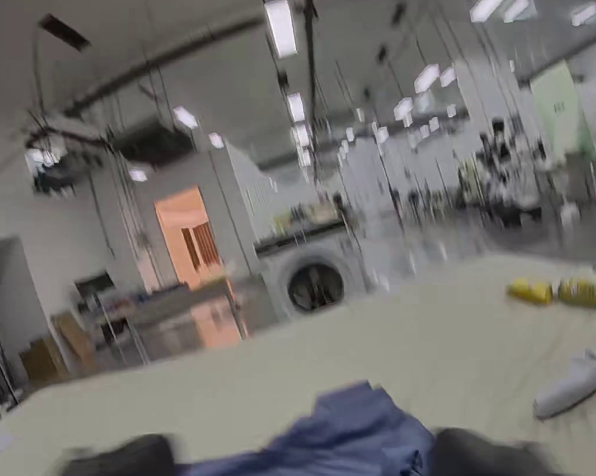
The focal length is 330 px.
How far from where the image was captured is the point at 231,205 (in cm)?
698.1

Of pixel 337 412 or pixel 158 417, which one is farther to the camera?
pixel 158 417

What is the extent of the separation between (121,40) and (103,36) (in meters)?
0.40

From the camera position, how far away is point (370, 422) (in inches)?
14.91

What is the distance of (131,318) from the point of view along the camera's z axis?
75.38 inches

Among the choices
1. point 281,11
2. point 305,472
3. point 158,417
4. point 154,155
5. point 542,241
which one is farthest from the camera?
point 154,155

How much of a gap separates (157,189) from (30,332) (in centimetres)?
400.4

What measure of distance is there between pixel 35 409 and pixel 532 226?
17.368 feet

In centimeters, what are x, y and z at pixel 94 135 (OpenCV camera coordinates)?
(-339.7, -182.7, 487.4)

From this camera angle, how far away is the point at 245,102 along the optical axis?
8.30 m

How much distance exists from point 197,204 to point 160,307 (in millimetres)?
5424

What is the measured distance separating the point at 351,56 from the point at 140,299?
8.42m

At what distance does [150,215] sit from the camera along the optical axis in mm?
7057

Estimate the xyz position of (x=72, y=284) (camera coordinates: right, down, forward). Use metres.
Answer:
(-4.173, 0.730, 5.247)

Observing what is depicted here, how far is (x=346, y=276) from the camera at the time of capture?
80.02 inches

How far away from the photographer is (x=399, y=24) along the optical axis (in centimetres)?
748.1

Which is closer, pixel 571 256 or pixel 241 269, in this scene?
pixel 571 256

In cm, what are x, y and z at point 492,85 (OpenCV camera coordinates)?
(402.3, -337.1, 588.6)

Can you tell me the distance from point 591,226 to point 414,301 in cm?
365.4

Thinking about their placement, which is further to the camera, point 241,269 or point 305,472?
point 241,269

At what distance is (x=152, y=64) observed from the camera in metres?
4.19

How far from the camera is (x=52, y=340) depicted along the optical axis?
4.30 meters

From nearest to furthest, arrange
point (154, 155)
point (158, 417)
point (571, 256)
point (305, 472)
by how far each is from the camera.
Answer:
point (305, 472) < point (158, 417) < point (571, 256) < point (154, 155)
